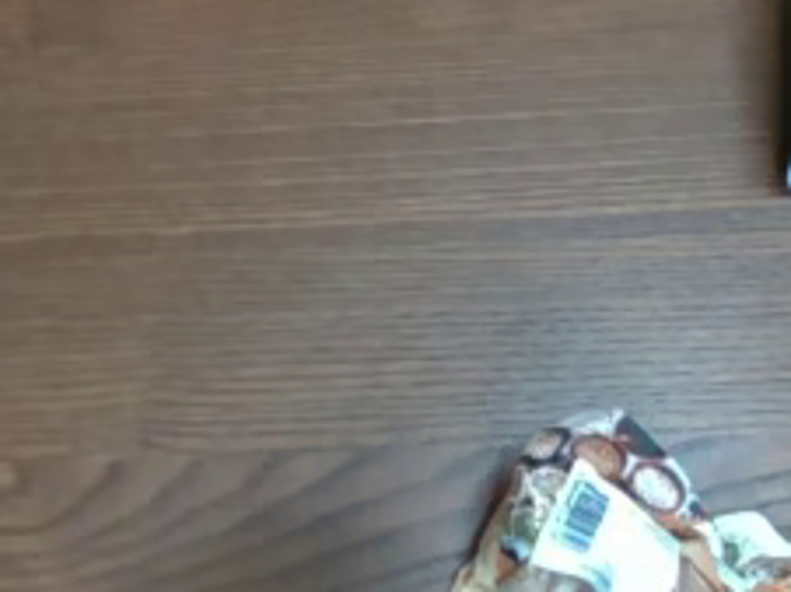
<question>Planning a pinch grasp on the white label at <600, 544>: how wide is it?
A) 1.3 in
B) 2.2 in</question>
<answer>A)</answer>
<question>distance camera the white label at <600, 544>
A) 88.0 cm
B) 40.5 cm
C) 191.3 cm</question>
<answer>B)</answer>
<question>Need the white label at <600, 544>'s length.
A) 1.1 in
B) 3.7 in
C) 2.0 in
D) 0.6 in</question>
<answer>C)</answer>
